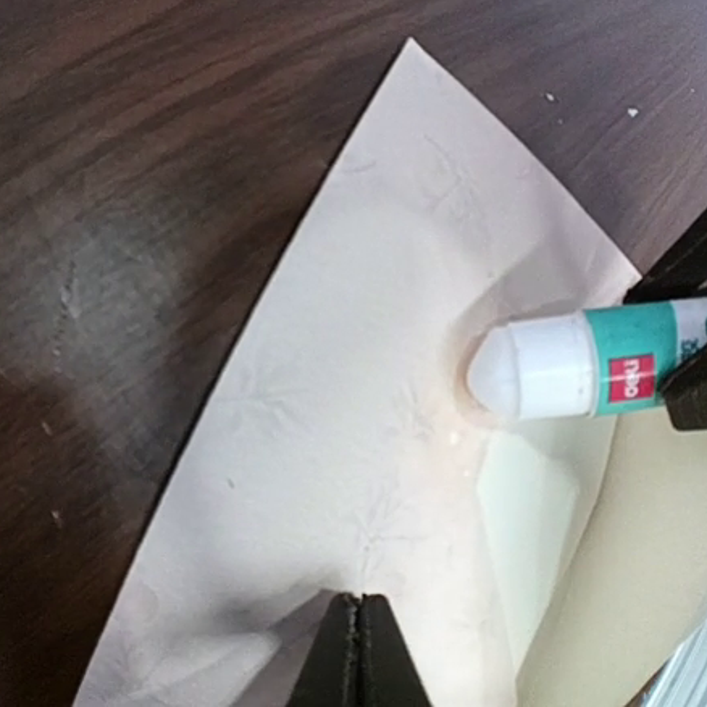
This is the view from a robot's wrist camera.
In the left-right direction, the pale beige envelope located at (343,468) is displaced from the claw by 0.3 cm left.
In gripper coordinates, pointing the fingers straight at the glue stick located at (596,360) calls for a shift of 4.6 cm right and 4.1 cm up.
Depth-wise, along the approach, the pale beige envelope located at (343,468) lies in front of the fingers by 1.8 cm.
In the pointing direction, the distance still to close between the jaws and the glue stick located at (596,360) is 2.6 cm.
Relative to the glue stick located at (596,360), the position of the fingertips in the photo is lower.
